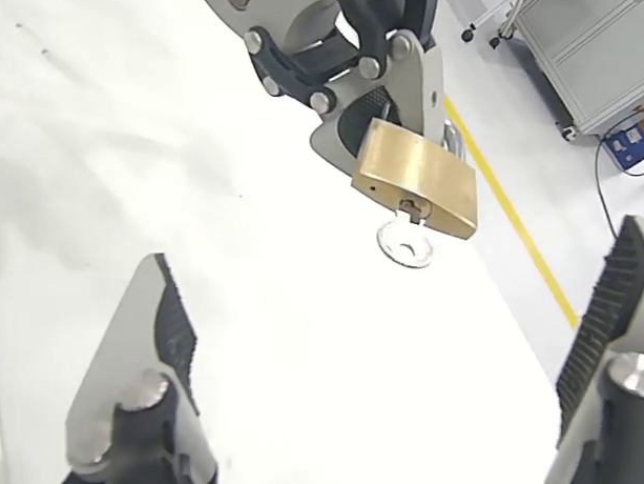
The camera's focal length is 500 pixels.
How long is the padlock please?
approx. 0.046 meters

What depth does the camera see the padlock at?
approx. 0.168 meters

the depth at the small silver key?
approx. 0.478 meters

